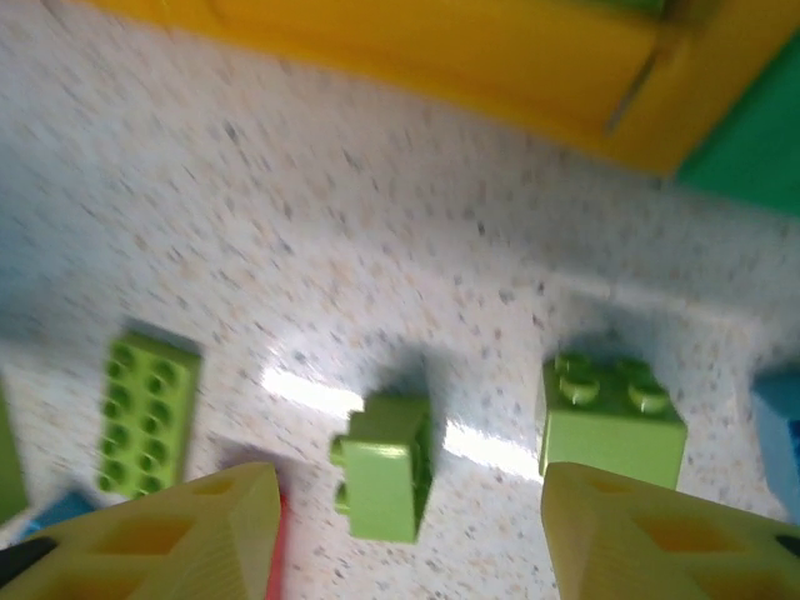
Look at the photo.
The left/right displacement of the small green lego at column 384, row 470 relative to the tool tip is 0.6 centimeters to the left.
The left/right displacement of the square green lego at column 610, row 420 relative to the tool tip is 4.7 centimeters to the right.
In this image, the depth of the small green lego at column 384, row 470 is roughly 13.1 centimeters.
